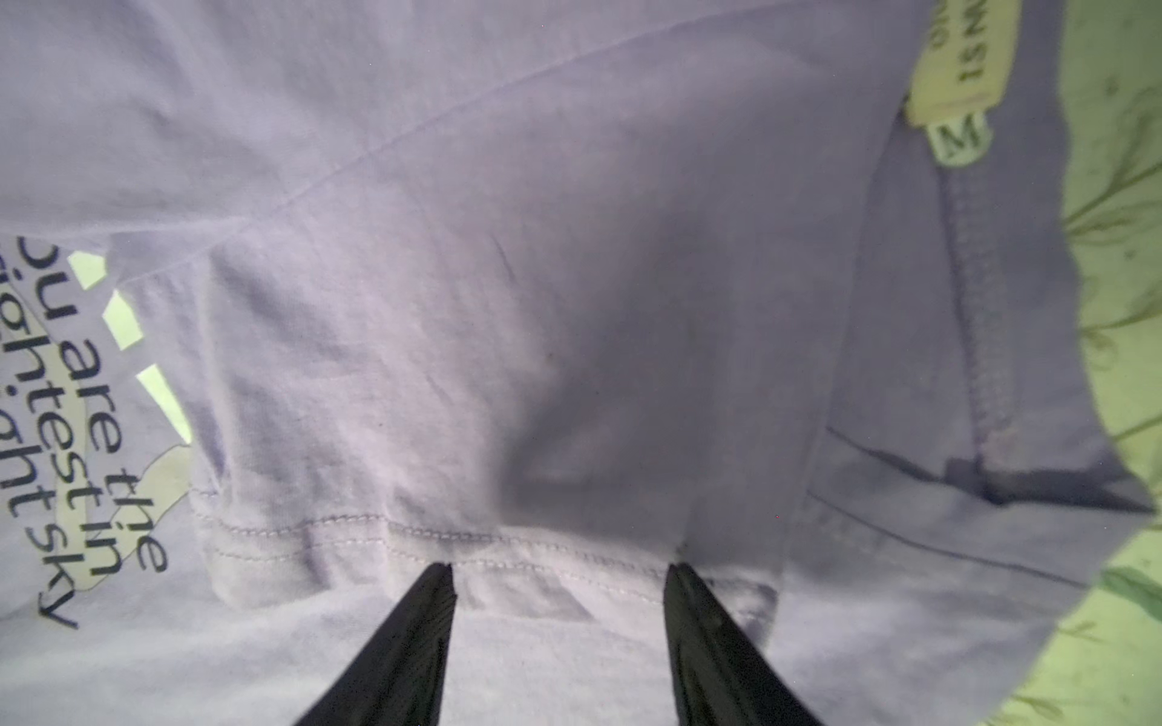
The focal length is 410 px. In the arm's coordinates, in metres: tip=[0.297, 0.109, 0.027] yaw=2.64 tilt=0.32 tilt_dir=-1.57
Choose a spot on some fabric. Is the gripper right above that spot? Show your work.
Fabric: at (575, 298)
Where the gripper would land: (566, 545)
Gap right in the image ~ 0.002 m
Gap up in the image ~ 0.061 m
Image right, in the arm's axes = (cos(yaw), sin(yaw)) = (cos(2.64), sin(2.64)) = (-0.877, 0.481)
Image up, in the arm's axes = (-sin(yaw), cos(yaw)) = (-0.481, -0.877)
Move = gap right * image right + gap up * image up = 0.002 * (-0.877, 0.481) + 0.061 * (-0.481, -0.877) = (-0.031, -0.053) m
New position = tip + move = (0.297, 0.109) + (-0.031, -0.053) = (0.266, 0.056) m
Distance to move = sqrt((-0.031)**2 + (-0.053)**2) = 0.061 m
Lined up (within 0.02 m)? 0.061 >= 0.02, so no
